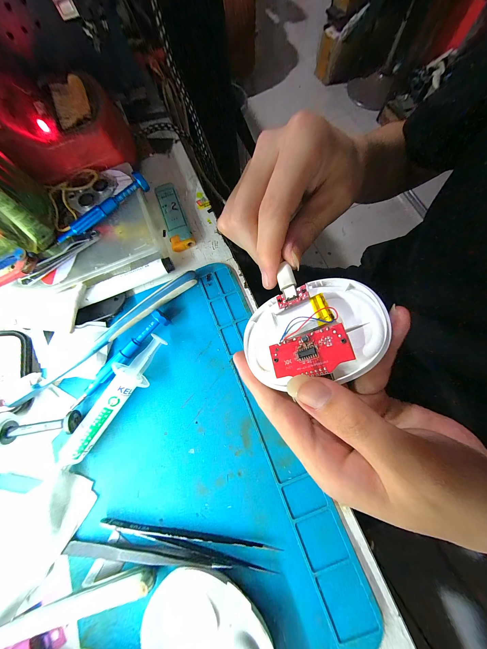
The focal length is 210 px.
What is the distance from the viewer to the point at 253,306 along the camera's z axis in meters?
0.194

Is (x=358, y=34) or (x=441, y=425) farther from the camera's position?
(x=358, y=34)

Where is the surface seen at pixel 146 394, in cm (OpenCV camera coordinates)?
(-8.4, 6.0, 18.1)

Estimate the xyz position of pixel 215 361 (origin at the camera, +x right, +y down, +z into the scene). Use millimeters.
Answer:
(-24, 32, 184)

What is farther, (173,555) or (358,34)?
(358,34)

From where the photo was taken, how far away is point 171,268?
0.198 m

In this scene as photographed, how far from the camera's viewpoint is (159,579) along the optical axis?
14.5 cm

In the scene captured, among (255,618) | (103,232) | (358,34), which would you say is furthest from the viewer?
(358,34)

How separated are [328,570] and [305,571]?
15 mm

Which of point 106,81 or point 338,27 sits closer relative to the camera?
point 106,81

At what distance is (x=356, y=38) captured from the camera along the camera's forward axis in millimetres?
1240

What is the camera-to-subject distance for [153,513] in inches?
6.26

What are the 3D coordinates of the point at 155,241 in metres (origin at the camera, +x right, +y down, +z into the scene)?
(-0.077, -0.073, 0.184)

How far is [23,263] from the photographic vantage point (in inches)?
6.40

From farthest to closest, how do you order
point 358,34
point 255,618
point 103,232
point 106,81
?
point 358,34
point 106,81
point 103,232
point 255,618

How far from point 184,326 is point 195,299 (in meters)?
0.028

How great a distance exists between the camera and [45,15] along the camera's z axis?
175 millimetres

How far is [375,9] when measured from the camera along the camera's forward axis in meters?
1.133

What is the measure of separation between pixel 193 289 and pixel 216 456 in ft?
0.473

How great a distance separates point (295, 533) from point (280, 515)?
0.046ft

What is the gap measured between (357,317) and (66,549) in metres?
0.260

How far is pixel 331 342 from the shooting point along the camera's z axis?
111 millimetres

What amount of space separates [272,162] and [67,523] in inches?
11.54
